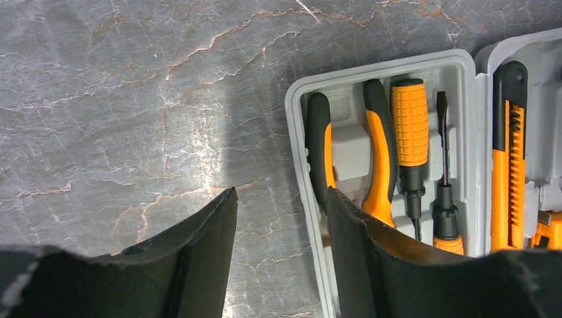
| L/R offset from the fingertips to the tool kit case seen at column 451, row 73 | Right 11 cm. |
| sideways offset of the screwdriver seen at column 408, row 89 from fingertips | Right 8 cm. |
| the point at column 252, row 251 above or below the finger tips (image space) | Below. |
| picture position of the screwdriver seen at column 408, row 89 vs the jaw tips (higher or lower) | Higher. |
